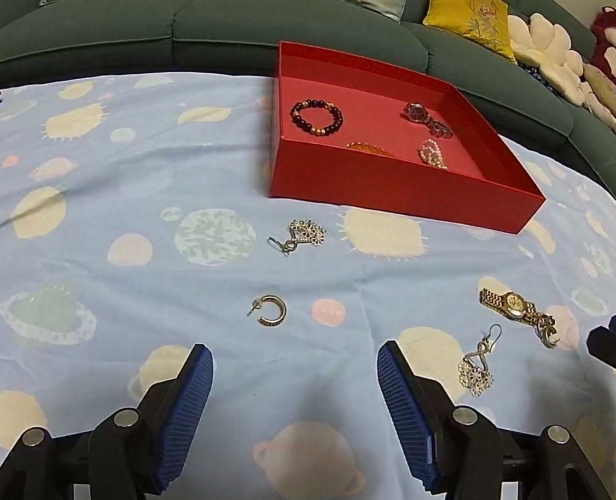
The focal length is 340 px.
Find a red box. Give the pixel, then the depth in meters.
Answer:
(398,192), 0.240 meters

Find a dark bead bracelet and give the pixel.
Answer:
(315, 117)

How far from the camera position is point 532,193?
266 millimetres

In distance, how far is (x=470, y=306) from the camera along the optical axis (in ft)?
0.707

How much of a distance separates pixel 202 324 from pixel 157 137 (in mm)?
180

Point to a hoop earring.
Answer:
(271,310)

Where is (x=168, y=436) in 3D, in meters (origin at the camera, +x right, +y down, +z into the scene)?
(-0.034, 0.046, 0.070)

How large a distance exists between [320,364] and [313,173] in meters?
0.123

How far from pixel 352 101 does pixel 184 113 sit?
19.7 centimetres

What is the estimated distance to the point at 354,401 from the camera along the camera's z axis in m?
0.158

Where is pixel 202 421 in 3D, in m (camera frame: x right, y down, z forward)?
(-0.048, 0.079, 0.136)

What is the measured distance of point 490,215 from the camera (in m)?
0.262

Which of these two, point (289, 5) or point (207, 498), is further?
point (289, 5)

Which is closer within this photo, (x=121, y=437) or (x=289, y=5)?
(x=121, y=437)

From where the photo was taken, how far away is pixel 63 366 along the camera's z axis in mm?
131

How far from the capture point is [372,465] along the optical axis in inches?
5.42

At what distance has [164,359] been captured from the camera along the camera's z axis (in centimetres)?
15.1

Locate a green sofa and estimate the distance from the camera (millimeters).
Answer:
(207,24), 699 millimeters

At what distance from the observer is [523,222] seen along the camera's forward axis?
10.69 inches

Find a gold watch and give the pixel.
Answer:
[512, 306]

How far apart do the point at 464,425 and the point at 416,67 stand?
3.220ft

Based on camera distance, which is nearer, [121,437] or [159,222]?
[121,437]
